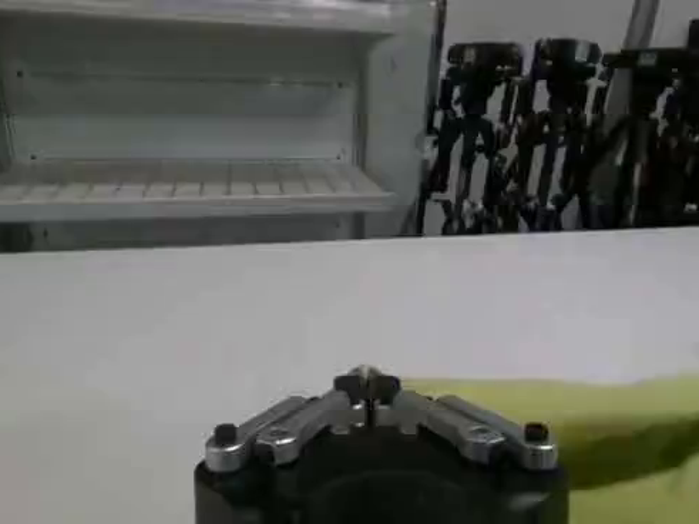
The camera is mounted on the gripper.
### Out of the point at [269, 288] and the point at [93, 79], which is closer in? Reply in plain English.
The point at [269, 288] is closer.

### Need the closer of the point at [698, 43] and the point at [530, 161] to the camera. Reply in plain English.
The point at [530, 161], by the look of it.

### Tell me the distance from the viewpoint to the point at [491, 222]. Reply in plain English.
Depth: 1.158m.

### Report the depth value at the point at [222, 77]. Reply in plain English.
Roughly 1.195m from the viewpoint.

